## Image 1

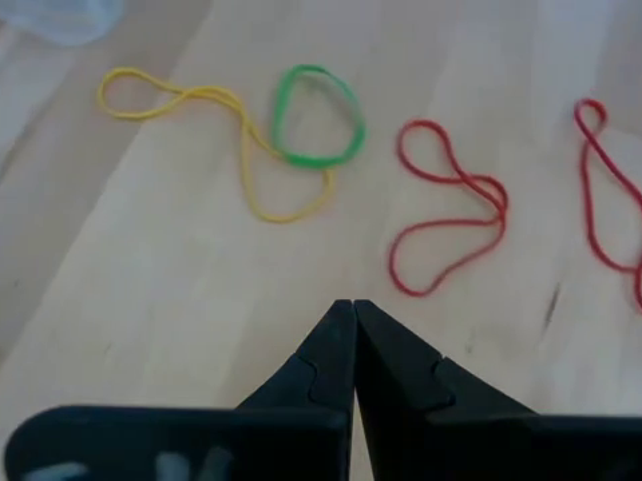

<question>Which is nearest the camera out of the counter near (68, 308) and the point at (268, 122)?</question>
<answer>counter near (68, 308)</answer>
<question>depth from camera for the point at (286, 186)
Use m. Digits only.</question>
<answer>0.227</answer>
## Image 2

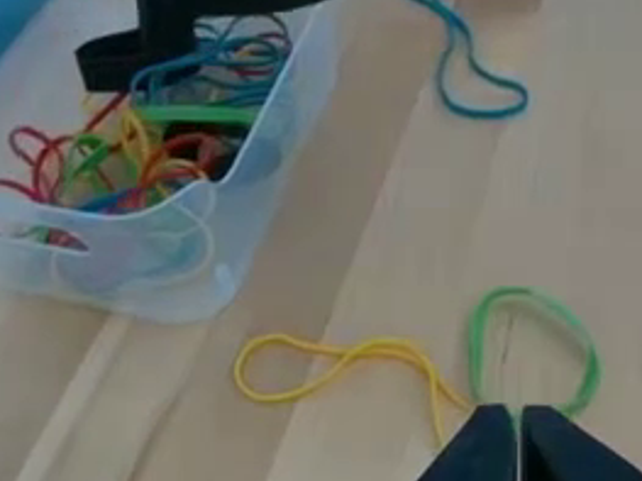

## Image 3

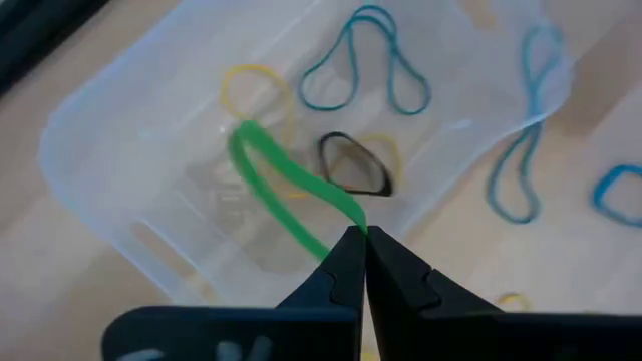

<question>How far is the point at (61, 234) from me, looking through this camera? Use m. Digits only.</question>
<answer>0.189</answer>
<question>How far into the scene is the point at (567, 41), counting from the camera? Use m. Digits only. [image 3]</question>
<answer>0.236</answer>
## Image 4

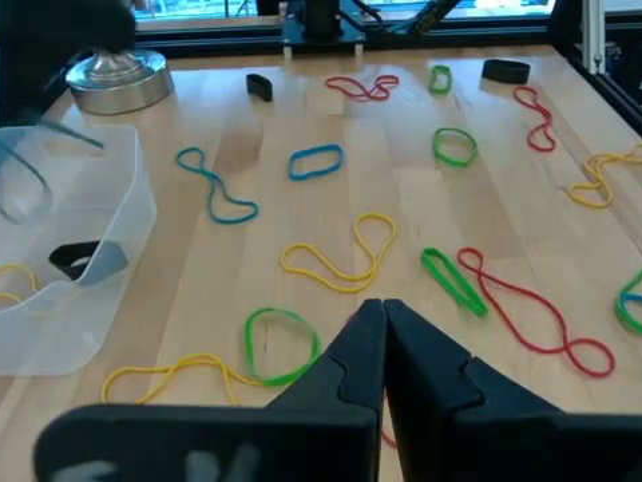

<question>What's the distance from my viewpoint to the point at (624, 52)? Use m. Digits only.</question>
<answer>0.646</answer>
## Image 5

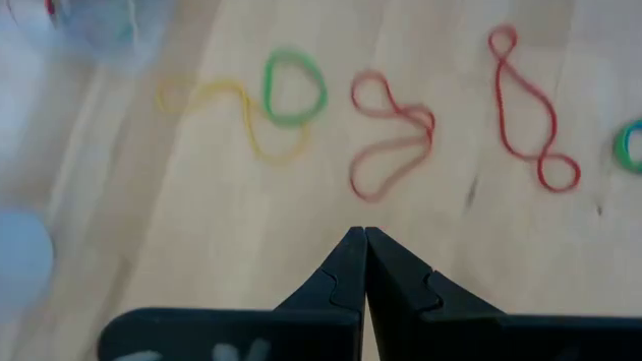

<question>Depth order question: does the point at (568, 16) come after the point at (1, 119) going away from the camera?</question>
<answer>nope</answer>
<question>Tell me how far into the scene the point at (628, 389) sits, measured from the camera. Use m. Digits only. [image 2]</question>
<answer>0.290</answer>
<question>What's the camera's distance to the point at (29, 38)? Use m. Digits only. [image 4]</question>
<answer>0.269</answer>
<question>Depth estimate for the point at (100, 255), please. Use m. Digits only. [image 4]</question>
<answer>0.299</answer>
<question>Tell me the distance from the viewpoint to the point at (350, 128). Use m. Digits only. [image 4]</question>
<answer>0.498</answer>
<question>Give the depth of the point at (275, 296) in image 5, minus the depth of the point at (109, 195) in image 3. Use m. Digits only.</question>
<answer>0.054</answer>
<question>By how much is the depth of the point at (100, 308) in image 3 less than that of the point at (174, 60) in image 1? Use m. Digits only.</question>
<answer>0.043</answer>
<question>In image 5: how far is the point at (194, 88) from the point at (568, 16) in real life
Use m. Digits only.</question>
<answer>0.303</answer>
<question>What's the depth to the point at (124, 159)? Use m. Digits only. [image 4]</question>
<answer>0.391</answer>
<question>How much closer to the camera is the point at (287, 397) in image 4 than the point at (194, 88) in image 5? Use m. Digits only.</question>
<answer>0.217</answer>
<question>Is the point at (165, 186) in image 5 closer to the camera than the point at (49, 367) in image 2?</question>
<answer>yep</answer>
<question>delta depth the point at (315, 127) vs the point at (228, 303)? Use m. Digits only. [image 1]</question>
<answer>0.033</answer>
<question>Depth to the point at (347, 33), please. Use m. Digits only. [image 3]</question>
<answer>0.209</answer>
